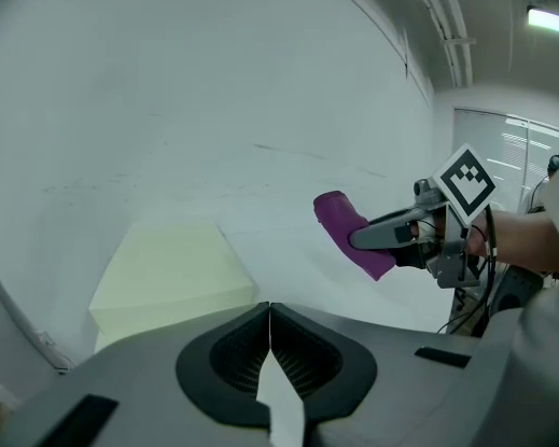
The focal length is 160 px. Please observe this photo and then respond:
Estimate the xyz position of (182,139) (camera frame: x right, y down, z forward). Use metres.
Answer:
(-0.271, -0.241, 0.389)

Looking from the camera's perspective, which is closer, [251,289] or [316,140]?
[251,289]

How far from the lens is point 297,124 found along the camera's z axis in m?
0.56

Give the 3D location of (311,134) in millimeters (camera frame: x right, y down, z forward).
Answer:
(133, -362, 609)

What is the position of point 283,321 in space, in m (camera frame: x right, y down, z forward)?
(0.003, 0.058, 0.087)

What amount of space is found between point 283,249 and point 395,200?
1301mm

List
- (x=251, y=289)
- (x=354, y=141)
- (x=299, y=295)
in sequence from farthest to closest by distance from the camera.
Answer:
1. (x=354, y=141)
2. (x=299, y=295)
3. (x=251, y=289)

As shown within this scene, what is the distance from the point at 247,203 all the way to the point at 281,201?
14.4 cm

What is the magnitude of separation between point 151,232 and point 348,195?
89.3cm

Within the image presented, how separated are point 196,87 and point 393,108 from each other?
50.42 inches

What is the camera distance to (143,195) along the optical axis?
37.6 cm

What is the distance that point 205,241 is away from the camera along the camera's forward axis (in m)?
0.36

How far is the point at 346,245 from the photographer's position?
0.731 ft

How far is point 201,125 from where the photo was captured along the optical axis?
1.323 feet

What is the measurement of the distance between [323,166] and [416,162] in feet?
4.95

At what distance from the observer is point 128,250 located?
0.26 metres

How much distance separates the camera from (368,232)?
196 millimetres

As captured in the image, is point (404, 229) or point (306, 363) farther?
point (404, 229)

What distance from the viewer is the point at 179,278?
233mm

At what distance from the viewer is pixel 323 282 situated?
38.5cm

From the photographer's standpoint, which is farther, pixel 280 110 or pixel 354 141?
pixel 354 141

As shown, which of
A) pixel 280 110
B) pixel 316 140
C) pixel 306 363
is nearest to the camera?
pixel 306 363

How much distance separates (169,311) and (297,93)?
0.74 meters
